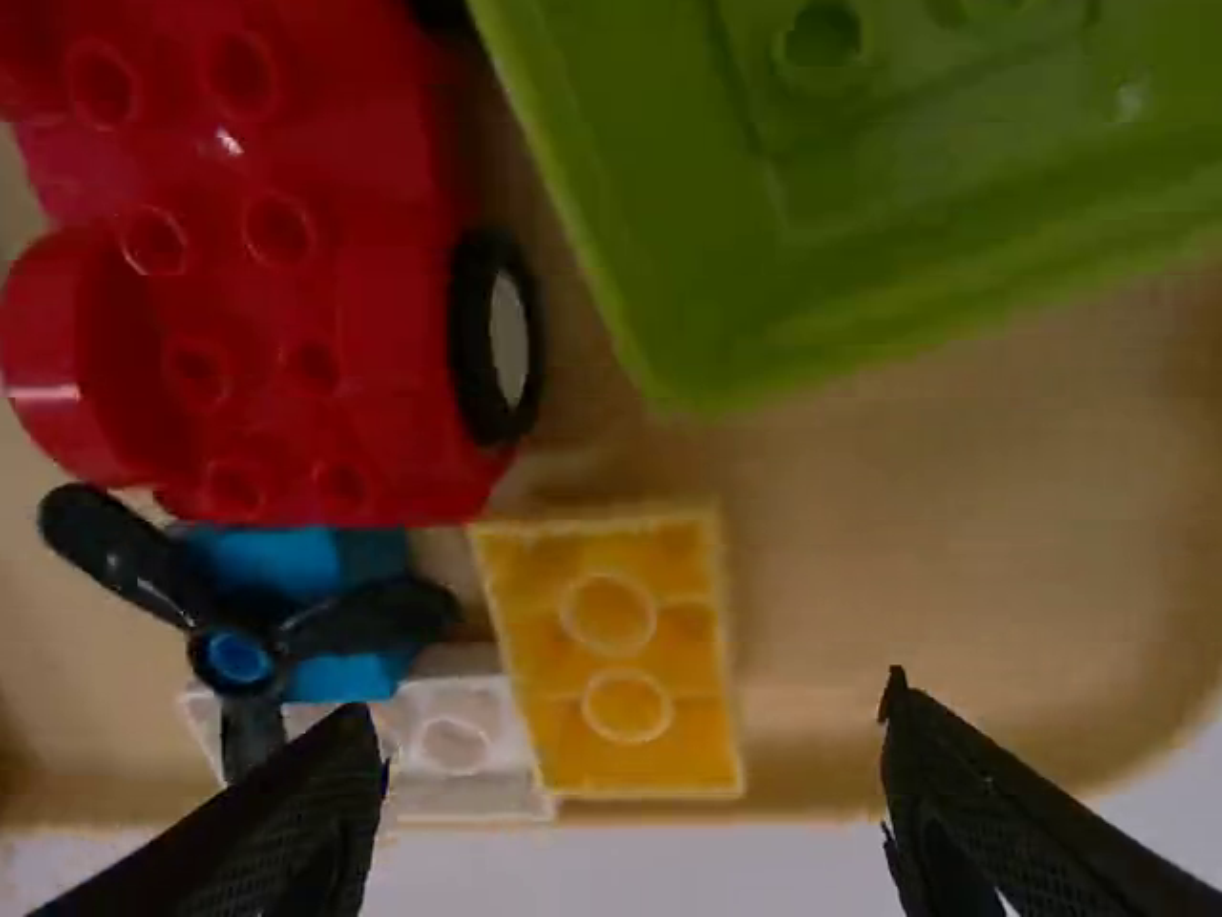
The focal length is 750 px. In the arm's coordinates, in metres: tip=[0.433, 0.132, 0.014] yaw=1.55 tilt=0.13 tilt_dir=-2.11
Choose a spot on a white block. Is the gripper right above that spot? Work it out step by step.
White block: pixel (459, 736)
Going straight down, the gripper lands at: (640, 679)
Error right in the picture ≈ -0.033 m
Error up in the picture ≈ -0.025 m
Picture right, in the arm's axes = (cos(yaw), sin(yaw)) = (cos(1.55), sin(1.55)) = (0.021, 1.000)
Picture up, in the arm's axes = (-sin(yaw), cos(yaw)) = (-1.000, 0.021)
Move = error right × picture right + error up × picture up = -0.033 × (0.021, 1.000) + (-0.025) × (-1.000, 0.021) = (0.024, -0.034) m
Goal = tip + move = (0.433, 0.132) + (0.024, -0.034) = (0.457, 0.098) m
Length of the move = √(0.024² + (-0.034)²) = 0.042 m
Lined up (within 0.02 m)? 0.042 ≥ 0.02, so no
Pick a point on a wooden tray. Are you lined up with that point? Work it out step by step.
Wooden tray: pixel (955, 516)
Going straight down, the gripper lands at: (640, 679)
Error right in the picture ≈ 0.046 m
Error up in the picture ≈ 0.018 m
Picture right, in the arm's axes = (cos(yaw), sin(yaw)) = (cos(1.55), sin(1.55)) = (0.021, 1.000)
Picture up, in the arm's axes = (-sin(yaw), cos(yaw)) = (-1.000, 0.021)
Move = error right × picture right + error up × picture up = 0.046 × (0.021, 1.000) + 0.018 × (-1.000, 0.021) = (-0.017, 0.046) m
Goal = tip + move = (0.433, 0.132) + (-0.017, 0.046) = (0.416, 0.178) m
Length of the move = √((-0.017)² + 0.046²) = 0.049 m
Lined up (within 0.02 m)? 0.049 ≥ 0.02, so no
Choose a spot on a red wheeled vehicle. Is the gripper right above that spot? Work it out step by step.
Red wheeled vehicle: pixel (363, 344)
Going straight down, the gripper lands at: (640, 679)
Error right in the picture ≈ -0.030 m
Error up in the picture ≈ 0.050 m
Picture right, in the arm's axes = (cos(yaw), sin(yaw)) = (cos(1.55), sin(1.55)) = (0.021, 1.000)
Picture up, in the arm's axes = (-sin(yaw), cos(yaw)) = (-1.000, 0.021)
Move = error right × picture right + error up × picture up = -0.030 × (0.021, 1.000) + 0.050 × (-1.000, 0.021) = (-0.051, -0.029) m
Goal = tip + move = (0.433, 0.132) + (-0.051, -0.029) = (0.382, 0.103) m
Length of the move = √((-0.051)² + (-0.029)²) = 0.059 m
Lined up (within 0.02 m)? 0.059 ≥ 0.02, so no
